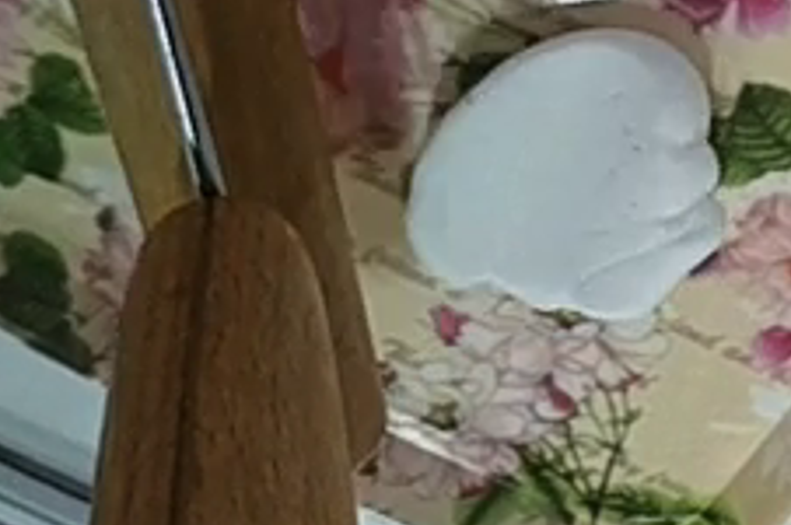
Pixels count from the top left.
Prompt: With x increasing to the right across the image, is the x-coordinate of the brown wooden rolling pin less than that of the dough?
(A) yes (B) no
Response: A

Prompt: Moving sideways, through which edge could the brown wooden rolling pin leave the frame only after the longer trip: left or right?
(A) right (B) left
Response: A

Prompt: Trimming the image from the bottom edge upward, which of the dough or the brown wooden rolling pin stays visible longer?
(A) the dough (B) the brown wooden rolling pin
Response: B

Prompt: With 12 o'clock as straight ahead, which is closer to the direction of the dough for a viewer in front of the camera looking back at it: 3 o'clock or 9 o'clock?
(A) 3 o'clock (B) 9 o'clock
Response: B

